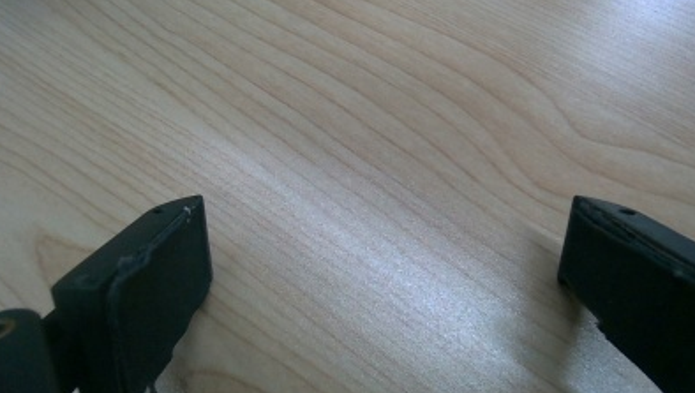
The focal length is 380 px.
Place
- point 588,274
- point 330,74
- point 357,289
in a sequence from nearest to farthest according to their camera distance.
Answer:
point 588,274 → point 357,289 → point 330,74

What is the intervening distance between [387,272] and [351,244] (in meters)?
0.012

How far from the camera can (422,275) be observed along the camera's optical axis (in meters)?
0.100

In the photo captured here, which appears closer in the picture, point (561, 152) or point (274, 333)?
point (274, 333)

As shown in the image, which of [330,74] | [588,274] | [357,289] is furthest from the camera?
[330,74]

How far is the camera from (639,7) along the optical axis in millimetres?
143

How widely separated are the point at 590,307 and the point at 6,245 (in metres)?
0.146

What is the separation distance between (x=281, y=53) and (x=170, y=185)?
0.197ft

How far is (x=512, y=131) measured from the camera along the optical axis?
11.9 centimetres

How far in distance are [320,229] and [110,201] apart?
6.1cm

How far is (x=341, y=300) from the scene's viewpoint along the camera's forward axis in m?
0.097

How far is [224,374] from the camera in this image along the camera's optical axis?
90 mm

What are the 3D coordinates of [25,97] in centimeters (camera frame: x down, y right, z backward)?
(-3.3, -10.8, -12.8)

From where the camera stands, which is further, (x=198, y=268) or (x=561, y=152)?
(x=561, y=152)

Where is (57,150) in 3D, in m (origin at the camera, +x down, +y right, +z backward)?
(-0.014, -0.090, -0.118)

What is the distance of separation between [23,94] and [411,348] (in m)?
0.148

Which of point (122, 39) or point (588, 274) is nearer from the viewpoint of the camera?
point (588, 274)

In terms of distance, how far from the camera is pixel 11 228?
107 millimetres

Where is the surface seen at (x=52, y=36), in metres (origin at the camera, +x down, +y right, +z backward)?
(-0.060, -0.109, -0.141)

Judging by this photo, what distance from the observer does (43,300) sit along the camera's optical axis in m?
0.098

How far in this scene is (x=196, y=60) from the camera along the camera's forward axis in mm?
134

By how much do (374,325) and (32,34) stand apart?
0.528 ft

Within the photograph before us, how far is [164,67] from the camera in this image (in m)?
0.133
